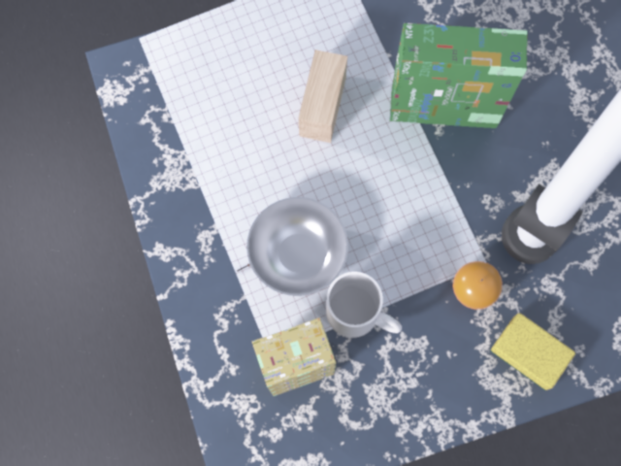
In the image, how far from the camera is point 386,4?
58.81 inches

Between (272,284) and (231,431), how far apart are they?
214 millimetres

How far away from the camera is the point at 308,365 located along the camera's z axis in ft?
3.926

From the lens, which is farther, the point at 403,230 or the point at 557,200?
the point at 403,230

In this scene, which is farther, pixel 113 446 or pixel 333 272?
pixel 113 446

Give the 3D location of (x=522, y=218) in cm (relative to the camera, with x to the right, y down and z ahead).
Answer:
(28.4, -1.9, 127.4)

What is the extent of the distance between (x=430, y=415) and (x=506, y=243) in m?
0.270

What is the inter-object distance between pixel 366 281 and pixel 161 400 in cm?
83.6

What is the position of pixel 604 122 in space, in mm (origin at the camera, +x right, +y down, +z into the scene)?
(325, -122, 1054)

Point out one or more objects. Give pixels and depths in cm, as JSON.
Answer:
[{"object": "box", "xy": [295, 356], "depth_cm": 119.9}, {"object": "sponge", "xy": [533, 351], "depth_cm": 132.4}]

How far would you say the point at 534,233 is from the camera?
1.282 metres

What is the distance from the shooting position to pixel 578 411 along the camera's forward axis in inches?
77.95

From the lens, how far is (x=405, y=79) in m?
1.287

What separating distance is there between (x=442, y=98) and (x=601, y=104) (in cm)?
27.8

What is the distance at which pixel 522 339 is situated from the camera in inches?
52.29

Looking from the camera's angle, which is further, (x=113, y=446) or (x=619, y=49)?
(x=113, y=446)

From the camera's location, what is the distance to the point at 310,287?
1.359 meters

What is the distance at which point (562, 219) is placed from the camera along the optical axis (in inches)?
48.87
